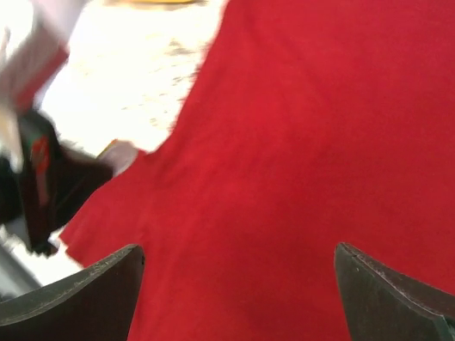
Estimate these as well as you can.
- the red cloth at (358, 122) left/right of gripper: right
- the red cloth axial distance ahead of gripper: 195mm
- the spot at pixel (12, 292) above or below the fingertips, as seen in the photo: below
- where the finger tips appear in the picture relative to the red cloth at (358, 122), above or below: below
